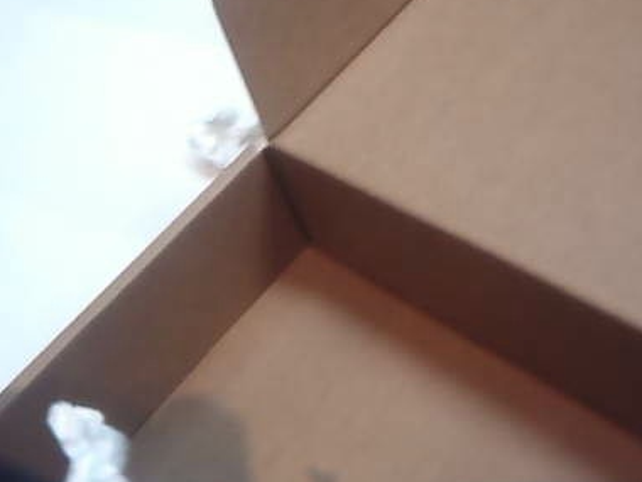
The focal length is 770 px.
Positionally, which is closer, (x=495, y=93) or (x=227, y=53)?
(x=495, y=93)

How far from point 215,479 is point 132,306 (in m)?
0.07

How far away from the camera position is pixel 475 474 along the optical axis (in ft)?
0.81

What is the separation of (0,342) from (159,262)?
0.12 m

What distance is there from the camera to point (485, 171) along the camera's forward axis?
24.2 cm

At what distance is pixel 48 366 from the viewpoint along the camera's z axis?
245 mm

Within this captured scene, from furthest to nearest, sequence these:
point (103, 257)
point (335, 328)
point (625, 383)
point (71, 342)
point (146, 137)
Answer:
1. point (146, 137)
2. point (103, 257)
3. point (335, 328)
4. point (71, 342)
5. point (625, 383)

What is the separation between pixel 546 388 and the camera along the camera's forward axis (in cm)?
25.6

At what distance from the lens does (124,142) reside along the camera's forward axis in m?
0.39

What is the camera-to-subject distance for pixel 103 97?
1.345 feet

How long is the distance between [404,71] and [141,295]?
12.2 centimetres

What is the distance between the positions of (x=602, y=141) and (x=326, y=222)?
0.332 feet

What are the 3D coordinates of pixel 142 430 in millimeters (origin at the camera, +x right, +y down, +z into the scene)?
(-67, 71, 289)

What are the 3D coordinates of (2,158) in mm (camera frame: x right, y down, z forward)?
(-165, -43, 403)

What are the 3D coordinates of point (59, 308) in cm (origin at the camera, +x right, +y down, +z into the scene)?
(-11.3, 2.9, 33.5)

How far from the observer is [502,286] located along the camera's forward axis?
0.23 meters

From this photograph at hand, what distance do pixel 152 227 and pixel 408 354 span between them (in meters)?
0.14

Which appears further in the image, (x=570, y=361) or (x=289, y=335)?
(x=289, y=335)

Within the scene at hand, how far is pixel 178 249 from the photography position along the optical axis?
0.27m

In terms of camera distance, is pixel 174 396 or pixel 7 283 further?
pixel 7 283

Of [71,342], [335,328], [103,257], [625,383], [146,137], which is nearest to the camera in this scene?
[625,383]

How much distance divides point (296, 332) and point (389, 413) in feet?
0.17

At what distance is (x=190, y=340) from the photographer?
0.29 meters
